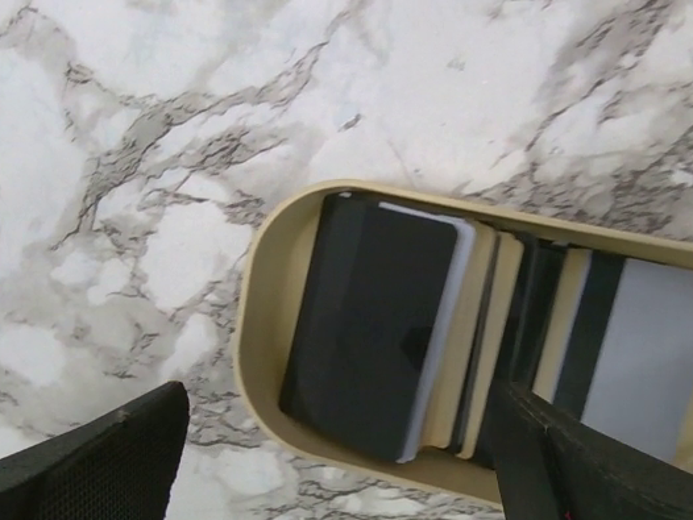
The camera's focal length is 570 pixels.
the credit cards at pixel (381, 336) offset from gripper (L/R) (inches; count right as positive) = 0.5
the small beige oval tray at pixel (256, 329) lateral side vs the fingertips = left
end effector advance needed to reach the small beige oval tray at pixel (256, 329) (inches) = 2.1
